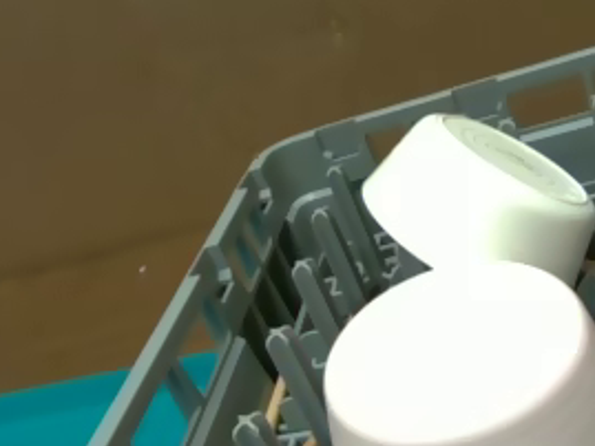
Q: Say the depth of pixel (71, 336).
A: 60.9cm
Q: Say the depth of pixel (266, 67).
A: 61.3cm
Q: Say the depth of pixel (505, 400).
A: 20.9cm
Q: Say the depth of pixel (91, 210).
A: 73.3cm
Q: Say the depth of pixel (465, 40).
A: 56.1cm
